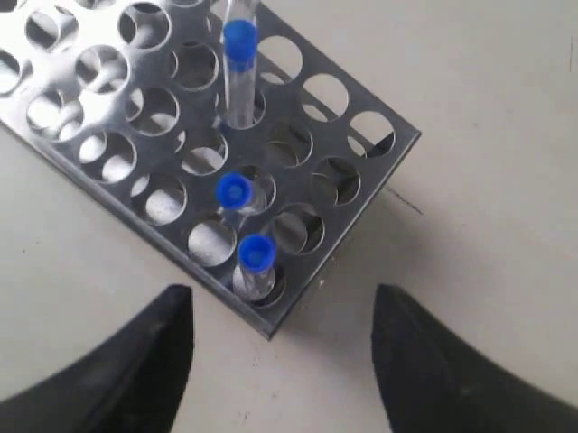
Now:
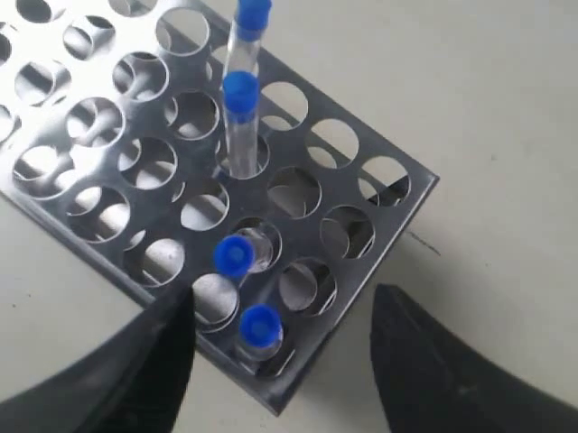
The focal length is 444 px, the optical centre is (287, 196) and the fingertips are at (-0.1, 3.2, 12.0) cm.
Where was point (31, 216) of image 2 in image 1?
[45, 156]
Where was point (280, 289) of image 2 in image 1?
[274, 234]
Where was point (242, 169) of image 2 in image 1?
[240, 118]
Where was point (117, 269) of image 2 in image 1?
[125, 208]
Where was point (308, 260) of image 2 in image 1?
[300, 208]
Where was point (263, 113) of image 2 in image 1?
[260, 69]
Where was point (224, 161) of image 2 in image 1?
[223, 114]
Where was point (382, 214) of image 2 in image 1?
[367, 165]
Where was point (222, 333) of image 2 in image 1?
[222, 266]
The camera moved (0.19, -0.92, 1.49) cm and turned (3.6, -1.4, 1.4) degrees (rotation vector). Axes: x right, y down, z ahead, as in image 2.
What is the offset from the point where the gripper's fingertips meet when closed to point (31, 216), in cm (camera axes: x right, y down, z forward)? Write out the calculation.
Match in image 1: (45, 156)
Lens distortion: small
Without the rotation = (45, 156) rotated by (-3.6, 1.4, -1.4) degrees = (59, 190)
Shift in x = 59 - 31 = 28 px
Pixels from centre = 59 - 287 = -228 px
Depth = (focal length · move right - pixels from centre · move ahead) / shift = (444 · 0.19 - (-228) · 1.49) / 28 = (84.36 - (-339.72)) / 28 = 424.08 / 28 = 15.1 cm
Right of the camera = (x - centre x) · depth / focal length = (31 - 287) · 15.1 / 444 = -8.7 cm
Down from the camera = (y - centre y) · depth / focal length = (216 - 196) · 15.1 / 444 = 0.7 cm
From the fingertips = (right, down, depth) - fingertips = (-8.7, 0.7, 15.1) - (-0.1, 3.2, 12.0) = (-8.6, -2.5, 3.1) cm
Between the fingers? no
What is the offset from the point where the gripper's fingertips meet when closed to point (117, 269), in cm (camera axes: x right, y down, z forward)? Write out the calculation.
Match in image 1: (125, 208)
Lens distortion: small
Without the rotation = (125, 208) rotated by (-3.6, 1.4, -1.4) degrees = (137, 240)
Shift in y = 240 - 269 = -29 px
Pixels from centre = 240 - 196 = 44 px
Depth = (focal length · move down - pixels from centre · move ahead) / shift = (444 · (-0.92) - 44 · 1.49) / (-29) = (-408.48 - 65.56) / (-29) = -474.04 / (-29) = 16.3 cm
Right of the camera = (x - centre x) · depth / focal length = (117 - 287) · 16.3 / 444 = -6.2 cm
Down from the camera = (y - centre y) · depth / focal length = (269 - 196) · 16.3 / 444 = 2.7 cm
From the fingertips = (right, down, depth) - fingertips = (-6.2, 2.7, 16.3) - (-0.1, 3.2, 12.0) = (-6.1, -0.5, 4.3) cm
Between the fingers? no
